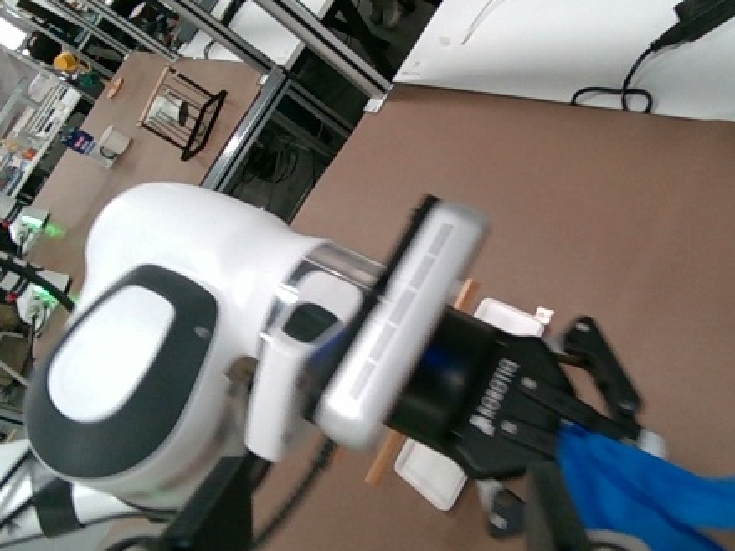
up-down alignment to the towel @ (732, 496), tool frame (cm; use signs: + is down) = 8.4
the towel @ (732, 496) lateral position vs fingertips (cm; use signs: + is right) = 16.5
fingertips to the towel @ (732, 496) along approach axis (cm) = 15.5
